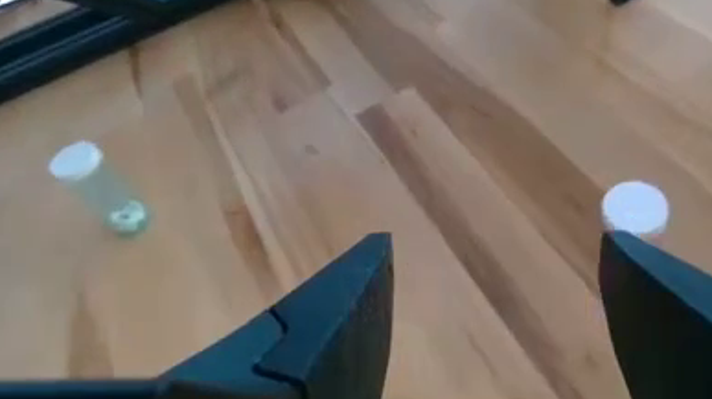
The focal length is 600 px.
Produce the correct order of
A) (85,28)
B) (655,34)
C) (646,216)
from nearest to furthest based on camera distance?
(646,216), (655,34), (85,28)

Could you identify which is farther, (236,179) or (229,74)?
(229,74)

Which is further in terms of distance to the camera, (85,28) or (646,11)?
(85,28)

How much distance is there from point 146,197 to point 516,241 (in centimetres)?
24.6

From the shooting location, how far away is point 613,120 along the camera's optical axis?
0.34 metres

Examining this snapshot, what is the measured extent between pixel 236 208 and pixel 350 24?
0.18 metres

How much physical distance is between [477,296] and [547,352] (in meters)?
0.04

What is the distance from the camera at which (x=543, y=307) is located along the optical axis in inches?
11.16

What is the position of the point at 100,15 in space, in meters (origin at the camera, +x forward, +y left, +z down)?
(0.554, 0.223, -0.164)

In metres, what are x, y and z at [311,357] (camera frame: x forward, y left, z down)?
(0.065, 0.004, 0.016)

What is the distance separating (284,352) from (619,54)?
372mm

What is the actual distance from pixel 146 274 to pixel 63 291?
0.171 feet

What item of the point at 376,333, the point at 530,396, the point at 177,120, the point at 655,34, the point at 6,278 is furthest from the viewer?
the point at 177,120

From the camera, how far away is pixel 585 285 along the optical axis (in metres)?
0.28

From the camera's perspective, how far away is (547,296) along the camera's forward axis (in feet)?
0.94

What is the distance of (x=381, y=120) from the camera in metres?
0.40

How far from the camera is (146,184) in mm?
424

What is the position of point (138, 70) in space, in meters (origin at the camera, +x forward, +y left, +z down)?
(0.517, 0.177, -0.108)

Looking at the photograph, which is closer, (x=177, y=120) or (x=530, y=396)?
(x=530, y=396)

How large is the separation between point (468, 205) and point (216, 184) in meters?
0.17

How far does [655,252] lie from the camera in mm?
90

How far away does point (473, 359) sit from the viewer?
0.28m

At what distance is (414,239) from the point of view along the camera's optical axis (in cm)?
33.1
